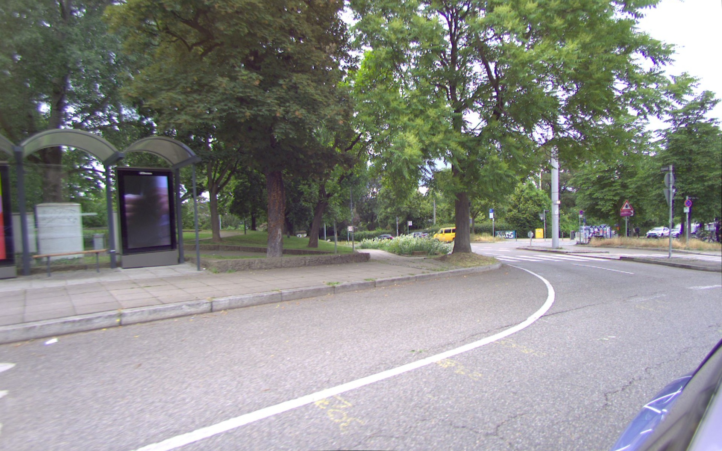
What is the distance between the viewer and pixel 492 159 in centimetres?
1004

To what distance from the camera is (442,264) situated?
35.4ft

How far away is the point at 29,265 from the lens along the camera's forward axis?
25.4 ft

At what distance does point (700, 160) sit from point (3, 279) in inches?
1200

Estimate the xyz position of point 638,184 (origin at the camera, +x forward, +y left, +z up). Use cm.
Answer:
(2647, -2001, 249)

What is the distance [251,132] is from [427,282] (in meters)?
5.20

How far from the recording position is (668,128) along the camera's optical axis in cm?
2262

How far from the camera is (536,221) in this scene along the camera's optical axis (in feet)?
168

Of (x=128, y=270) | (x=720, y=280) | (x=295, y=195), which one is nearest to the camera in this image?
(x=128, y=270)

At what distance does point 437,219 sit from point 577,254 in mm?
40338

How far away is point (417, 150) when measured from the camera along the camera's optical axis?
27.1ft

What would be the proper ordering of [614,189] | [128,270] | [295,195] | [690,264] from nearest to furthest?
1. [128,270]
2. [690,264]
3. [295,195]
4. [614,189]

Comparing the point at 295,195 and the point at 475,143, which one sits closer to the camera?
the point at 475,143

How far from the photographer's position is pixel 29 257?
773 centimetres

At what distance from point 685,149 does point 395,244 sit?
18040 mm

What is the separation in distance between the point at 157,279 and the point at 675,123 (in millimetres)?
30158

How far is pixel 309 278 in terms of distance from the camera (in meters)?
7.88

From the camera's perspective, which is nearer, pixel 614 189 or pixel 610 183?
pixel 614 189

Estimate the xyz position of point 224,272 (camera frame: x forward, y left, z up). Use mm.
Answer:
(8410, 2958, -1116)

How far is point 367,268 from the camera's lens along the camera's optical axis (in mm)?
9682

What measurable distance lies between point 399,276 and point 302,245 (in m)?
15.2

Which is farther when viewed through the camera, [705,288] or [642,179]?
[642,179]

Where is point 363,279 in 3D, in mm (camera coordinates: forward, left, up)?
(7919, -151, -1190)
